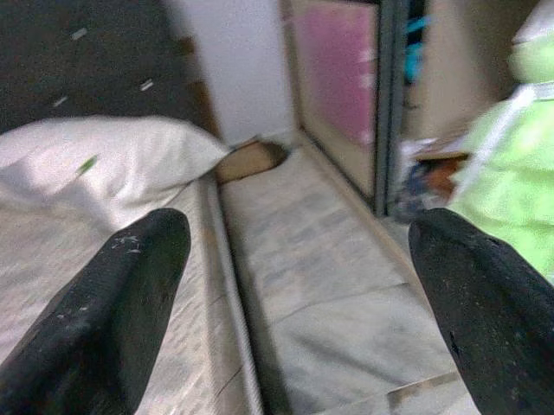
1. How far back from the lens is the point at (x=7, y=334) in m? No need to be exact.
0.57 metres.
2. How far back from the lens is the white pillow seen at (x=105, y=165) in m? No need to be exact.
0.79 metres.
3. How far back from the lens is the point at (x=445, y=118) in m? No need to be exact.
0.92 metres.
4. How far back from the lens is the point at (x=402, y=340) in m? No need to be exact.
0.85 metres.
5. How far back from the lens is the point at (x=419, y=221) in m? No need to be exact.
0.10 metres.
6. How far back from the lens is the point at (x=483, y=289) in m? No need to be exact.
0.07 metres.
